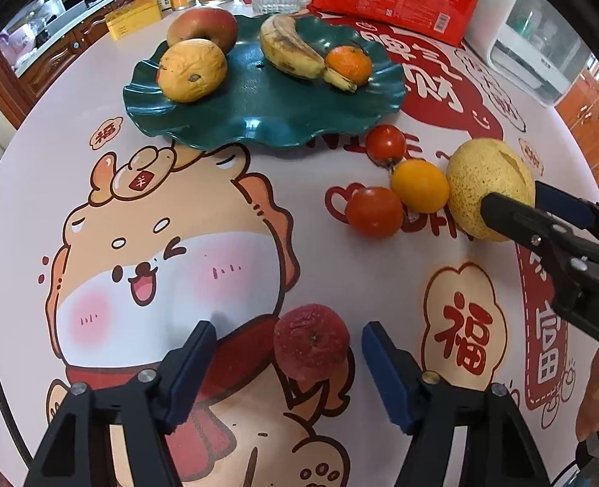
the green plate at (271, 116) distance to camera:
16.4 centimetres.
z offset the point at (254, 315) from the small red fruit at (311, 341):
2.8 centimetres.
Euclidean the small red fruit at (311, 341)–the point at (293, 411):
4.7 centimetres.
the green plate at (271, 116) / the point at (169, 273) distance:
12.4 centimetres.
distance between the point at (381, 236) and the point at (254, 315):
7.8 centimetres.
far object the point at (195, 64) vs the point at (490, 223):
The point at (195, 64).
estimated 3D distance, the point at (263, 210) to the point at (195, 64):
11.6 centimetres.
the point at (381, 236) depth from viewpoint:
13.0 centimetres.
